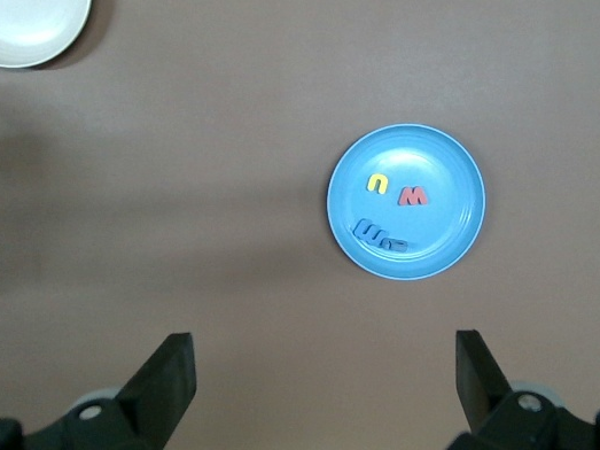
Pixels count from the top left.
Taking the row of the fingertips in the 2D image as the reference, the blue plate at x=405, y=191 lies above it.
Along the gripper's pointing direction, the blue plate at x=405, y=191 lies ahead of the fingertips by 410 mm.
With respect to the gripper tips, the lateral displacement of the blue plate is 79 mm to the right.
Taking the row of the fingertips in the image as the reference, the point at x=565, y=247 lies above it.
